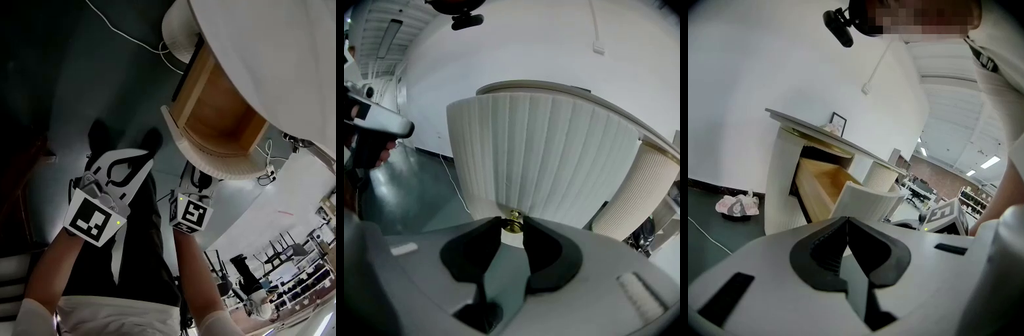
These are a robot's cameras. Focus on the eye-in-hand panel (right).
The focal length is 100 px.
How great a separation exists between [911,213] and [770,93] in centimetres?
405.1

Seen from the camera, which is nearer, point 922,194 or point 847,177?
point 847,177

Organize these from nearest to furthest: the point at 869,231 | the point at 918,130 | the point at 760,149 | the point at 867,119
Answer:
the point at 869,231
the point at 760,149
the point at 867,119
the point at 918,130

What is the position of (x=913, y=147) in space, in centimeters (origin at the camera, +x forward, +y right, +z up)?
(222.0, 141.6, 50.1)

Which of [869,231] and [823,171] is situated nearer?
[869,231]

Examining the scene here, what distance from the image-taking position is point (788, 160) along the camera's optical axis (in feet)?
0.98

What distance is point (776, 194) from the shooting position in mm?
334

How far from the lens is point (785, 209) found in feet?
1.15

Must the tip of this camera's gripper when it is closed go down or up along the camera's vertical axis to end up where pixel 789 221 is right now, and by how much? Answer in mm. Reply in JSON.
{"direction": "down", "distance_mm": 197}

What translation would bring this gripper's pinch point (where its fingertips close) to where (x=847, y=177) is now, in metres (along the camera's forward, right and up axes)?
(0.338, -0.039, 0.013)

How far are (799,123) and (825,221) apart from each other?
0.723 ft

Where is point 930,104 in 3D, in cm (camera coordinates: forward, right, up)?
(196.7, 192.2, 160.8)

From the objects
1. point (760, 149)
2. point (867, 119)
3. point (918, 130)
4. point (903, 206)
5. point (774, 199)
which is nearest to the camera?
point (774, 199)

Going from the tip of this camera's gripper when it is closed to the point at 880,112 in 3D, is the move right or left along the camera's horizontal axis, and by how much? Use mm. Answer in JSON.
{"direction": "right", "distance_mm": 293}

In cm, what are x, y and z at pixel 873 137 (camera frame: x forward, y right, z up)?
(120.0, 21.8, 38.0)

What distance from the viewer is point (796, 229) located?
71 millimetres

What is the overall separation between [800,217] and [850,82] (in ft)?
3.54

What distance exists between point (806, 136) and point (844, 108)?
697 mm

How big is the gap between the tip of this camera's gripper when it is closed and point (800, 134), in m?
0.29

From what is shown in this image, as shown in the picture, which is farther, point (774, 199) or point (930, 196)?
point (930, 196)

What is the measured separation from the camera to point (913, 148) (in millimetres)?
2240

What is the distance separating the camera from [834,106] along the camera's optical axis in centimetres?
75.2

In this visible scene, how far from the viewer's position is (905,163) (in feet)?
6.49

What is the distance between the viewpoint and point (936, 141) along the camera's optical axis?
3529 millimetres

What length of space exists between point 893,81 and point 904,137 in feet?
3.18

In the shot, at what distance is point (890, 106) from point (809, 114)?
3.465ft

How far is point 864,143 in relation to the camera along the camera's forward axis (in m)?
1.15
